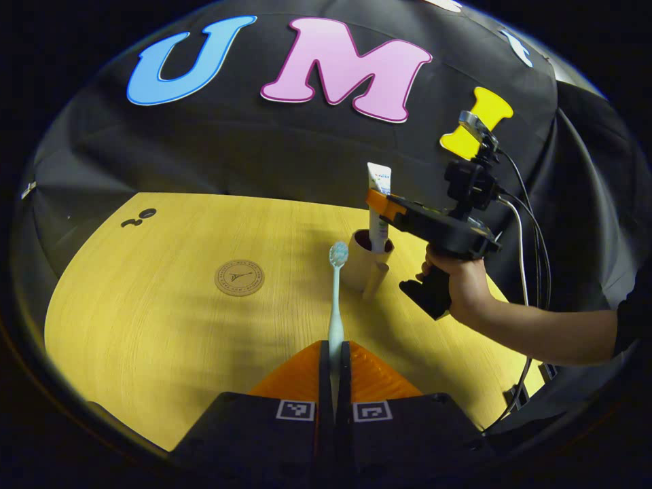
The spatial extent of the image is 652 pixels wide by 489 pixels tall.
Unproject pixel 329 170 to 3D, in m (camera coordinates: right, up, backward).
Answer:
(0.008, 0.218, -0.533)

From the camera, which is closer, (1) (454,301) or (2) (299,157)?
(1) (454,301)

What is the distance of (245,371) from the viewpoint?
209 mm

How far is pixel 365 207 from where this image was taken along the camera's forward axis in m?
0.644

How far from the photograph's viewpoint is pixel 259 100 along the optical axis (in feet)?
1.171

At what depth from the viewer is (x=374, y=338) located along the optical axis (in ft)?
0.957

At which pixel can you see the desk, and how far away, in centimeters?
(162, 320), 22.9 centimeters

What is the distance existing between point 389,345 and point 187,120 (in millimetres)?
653

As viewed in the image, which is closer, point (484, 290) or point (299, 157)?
point (484, 290)

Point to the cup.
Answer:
(368,259)

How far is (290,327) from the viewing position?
0.929ft

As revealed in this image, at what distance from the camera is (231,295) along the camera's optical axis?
304mm

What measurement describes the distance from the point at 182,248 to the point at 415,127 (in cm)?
62.1

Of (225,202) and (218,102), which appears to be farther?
(225,202)

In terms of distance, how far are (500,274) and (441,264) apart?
79.0cm

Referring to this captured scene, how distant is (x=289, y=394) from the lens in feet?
0.237

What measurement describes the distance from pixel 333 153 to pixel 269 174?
17.1 cm

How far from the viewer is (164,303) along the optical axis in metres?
0.251

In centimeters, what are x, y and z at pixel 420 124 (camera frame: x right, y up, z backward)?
(23.6, 35.5, -44.5)
